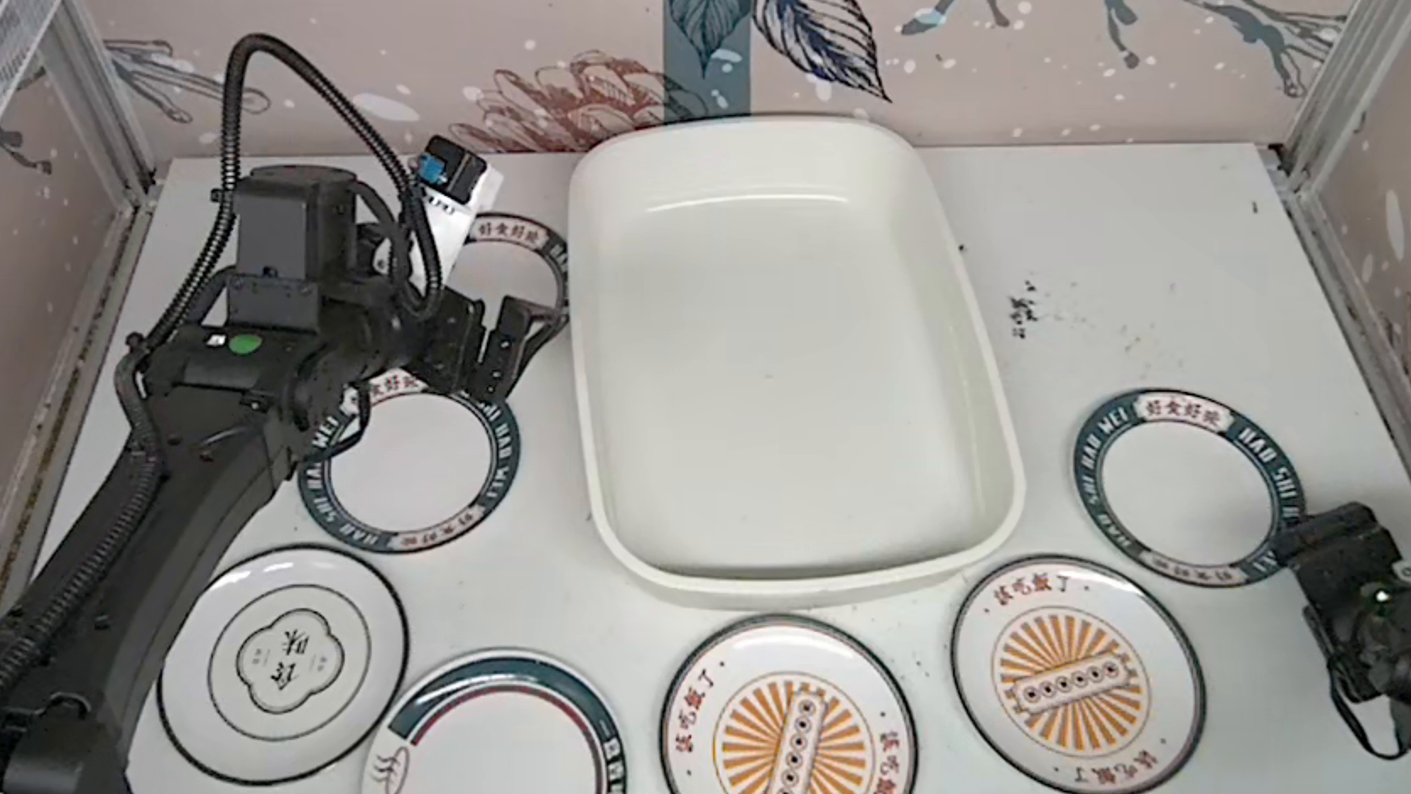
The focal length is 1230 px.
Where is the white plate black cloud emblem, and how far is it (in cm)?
(281, 664), 90.5 cm
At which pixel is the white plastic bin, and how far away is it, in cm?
(789, 380), 105.9 cm
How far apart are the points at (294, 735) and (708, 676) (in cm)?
29.6
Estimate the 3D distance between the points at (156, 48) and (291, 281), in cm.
64.7
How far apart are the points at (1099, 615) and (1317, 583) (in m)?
0.17
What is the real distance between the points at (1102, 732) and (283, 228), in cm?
65.7
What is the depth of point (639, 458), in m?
1.01
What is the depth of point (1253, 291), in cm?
113.6
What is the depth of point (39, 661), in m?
0.45
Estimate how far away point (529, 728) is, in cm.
87.0
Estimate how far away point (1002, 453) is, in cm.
92.1
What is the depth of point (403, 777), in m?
0.85
